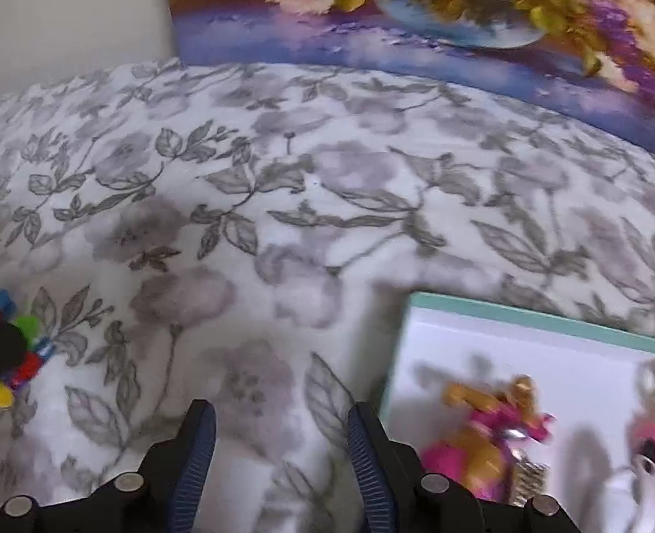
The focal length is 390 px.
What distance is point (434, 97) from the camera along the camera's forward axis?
0.336 m

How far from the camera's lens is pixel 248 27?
0.350m

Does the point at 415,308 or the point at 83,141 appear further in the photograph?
the point at 83,141

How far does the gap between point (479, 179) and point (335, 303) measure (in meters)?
0.153

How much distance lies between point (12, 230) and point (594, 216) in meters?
0.510

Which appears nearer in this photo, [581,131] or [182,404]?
[182,404]

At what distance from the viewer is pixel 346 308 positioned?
0.726 feet

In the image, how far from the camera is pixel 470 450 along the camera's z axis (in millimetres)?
138

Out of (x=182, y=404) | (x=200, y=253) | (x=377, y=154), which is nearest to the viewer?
(x=182, y=404)

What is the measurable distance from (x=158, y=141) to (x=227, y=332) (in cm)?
20.8

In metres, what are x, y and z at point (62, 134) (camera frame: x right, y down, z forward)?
(-0.293, -0.161, 0.344)

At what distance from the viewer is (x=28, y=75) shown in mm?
453

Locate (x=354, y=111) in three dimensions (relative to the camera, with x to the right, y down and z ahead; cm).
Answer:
(2.6, -13.8, 32.2)

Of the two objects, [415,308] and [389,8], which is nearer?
[415,308]

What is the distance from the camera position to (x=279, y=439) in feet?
0.597

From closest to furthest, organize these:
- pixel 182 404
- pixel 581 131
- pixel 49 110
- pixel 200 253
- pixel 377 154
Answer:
pixel 182 404 → pixel 200 253 → pixel 377 154 → pixel 581 131 → pixel 49 110

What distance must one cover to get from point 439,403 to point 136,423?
6.63 inches

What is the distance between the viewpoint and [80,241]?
0.245m

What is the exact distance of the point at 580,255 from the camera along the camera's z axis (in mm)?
241

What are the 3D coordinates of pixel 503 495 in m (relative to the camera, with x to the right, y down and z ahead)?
(0.093, 0.110, 0.154)

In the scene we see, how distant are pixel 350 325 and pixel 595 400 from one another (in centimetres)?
16.3

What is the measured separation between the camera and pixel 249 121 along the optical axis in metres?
0.321

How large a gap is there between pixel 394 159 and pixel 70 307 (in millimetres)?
255
